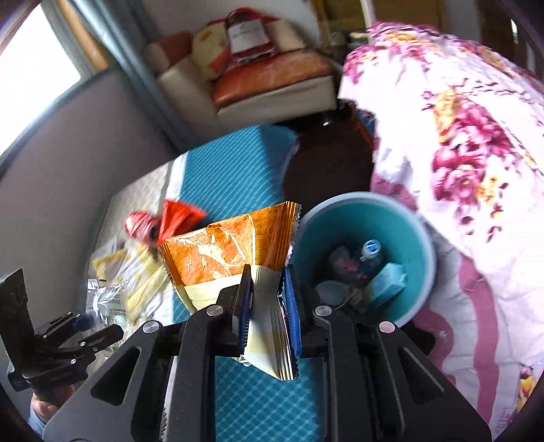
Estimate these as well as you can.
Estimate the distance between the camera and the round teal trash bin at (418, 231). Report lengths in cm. roughly 27.1 centimetres
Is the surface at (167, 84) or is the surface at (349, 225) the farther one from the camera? the surface at (167, 84)
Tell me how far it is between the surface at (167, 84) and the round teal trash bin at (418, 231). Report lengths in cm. roughly 114.7 centimetres
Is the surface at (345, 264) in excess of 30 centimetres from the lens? yes
